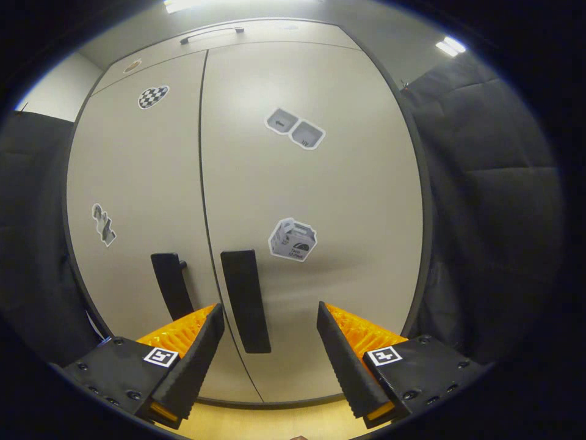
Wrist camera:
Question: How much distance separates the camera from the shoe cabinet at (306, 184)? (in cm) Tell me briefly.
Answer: From the viewpoint of this photo, the shoe cabinet at (306, 184) is 17.6 centimeters away.

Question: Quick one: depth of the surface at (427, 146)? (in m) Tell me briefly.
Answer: In this image, the depth of the surface at (427, 146) is roughly 0.178 meters.

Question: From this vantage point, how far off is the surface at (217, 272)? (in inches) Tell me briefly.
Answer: Looking through the camera, the surface at (217, 272) is about 6.8 inches away.

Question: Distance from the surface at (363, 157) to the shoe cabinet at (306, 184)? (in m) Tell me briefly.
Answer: Going straight from the shoe cabinet at (306, 184) to the surface at (363, 157) covers 0.068 meters.

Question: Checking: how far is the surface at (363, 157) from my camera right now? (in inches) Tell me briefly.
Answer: Relative to the camera, the surface at (363, 157) sits at a depth of 7.0 inches.

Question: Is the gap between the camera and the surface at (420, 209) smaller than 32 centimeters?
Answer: Yep.

